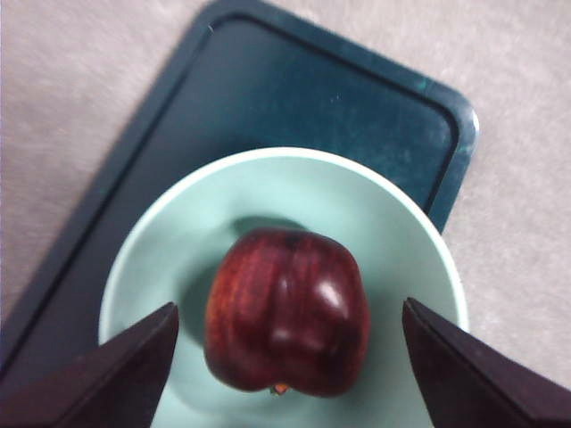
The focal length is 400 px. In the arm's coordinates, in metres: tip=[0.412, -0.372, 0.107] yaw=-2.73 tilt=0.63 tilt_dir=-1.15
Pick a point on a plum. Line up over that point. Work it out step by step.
Plum: at (287, 313)
Spot straight below the gripper: (295, 313)
Gap right in the image ≈ -0.003 m
Gap up in the image ≈ 0.000 m
Image right, in the arm's axes = (cos(yaw), sin(yaw)) = (cos(-2.73), sin(-2.73)) = (-0.916, -0.400)
Image up, in the arm's axes = (-sin(yaw), cos(yaw)) = (0.400, -0.916)
Move = gap right × image right + gap up × image up = -0.003 × (-0.916, -0.400) + 0.000 × (0.400, -0.916) = (0.003, 0.001) m
Target = tip + move = (0.412, -0.372) + (0.003, 0.001) = (0.415, -0.371) m
Distance to move = √(0.003² + 0.001²) = 0.003 m
Already lined up (within 0.02 m)? 0.003 < 0.02, so yes
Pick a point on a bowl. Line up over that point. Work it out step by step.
Bowl: at (153, 258)
Spot straight below the gripper: (295, 313)
Gap right in the image ≈ -0.056 m
Gap up in the image ≈ 0.022 m
Image right, in the arm's axes = (cos(yaw), sin(yaw)) = (cos(-2.73), sin(-2.73)) = (-0.916, -0.400)
Image up, in the arm's axes = (-sin(yaw), cos(yaw)) = (0.400, -0.916)
Move = gap right × image right + gap up × image up = -0.056 × (-0.916, -0.400) + 0.022 × (0.400, -0.916) = (0.060, 0.002) m
Target = tip + move = (0.412, -0.372) + (0.060, 0.002) = (0.472, -0.370) m
Distance to move = √(0.060² + 0.002²) = 0.060 m
Already lined up (within 0.02 m)? 0.060 ≥ 0.02, so no
